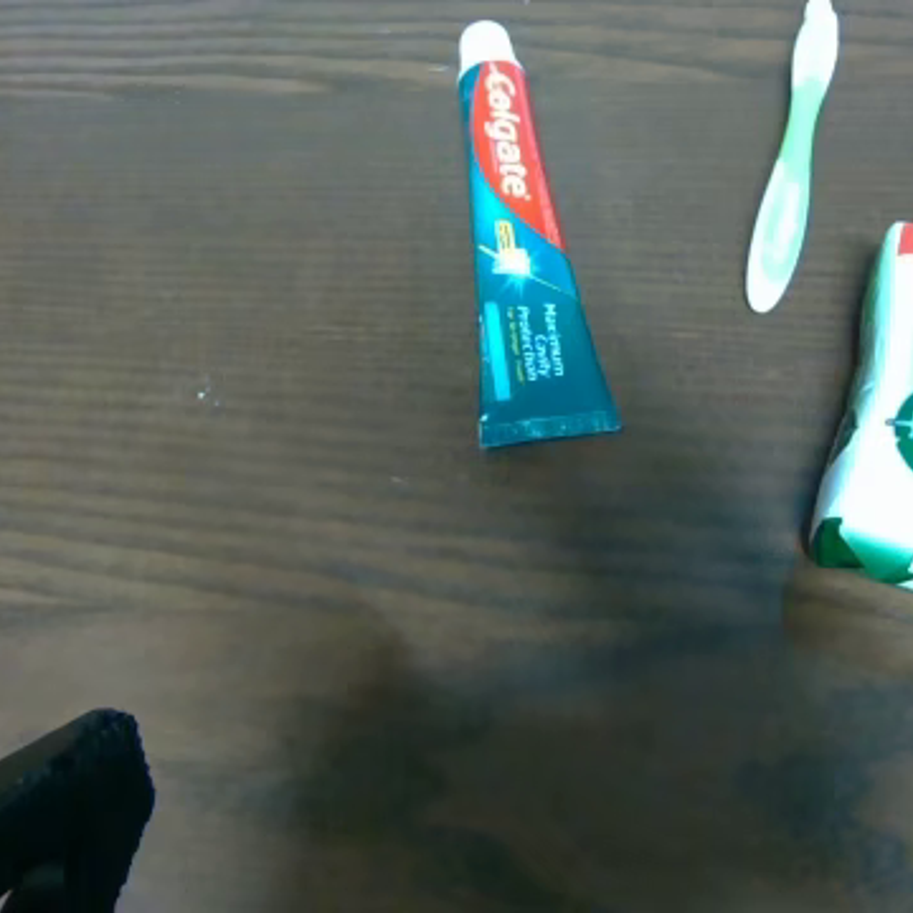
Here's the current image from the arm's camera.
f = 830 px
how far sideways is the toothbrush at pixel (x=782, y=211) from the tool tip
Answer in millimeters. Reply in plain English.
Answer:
The arm's lateral step to align the jaws with the toothbrush at pixel (x=782, y=211) is 74 mm right.
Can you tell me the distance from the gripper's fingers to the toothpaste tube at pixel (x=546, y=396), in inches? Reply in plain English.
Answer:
Right now, the toothpaste tube at pixel (x=546, y=396) is 4.6 in from the gripper tips.
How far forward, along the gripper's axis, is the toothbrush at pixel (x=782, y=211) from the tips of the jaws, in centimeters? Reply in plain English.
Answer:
Looking down the gripper's axis, the fingertips are behind the toothbrush at pixel (x=782, y=211) by 16.5 cm.
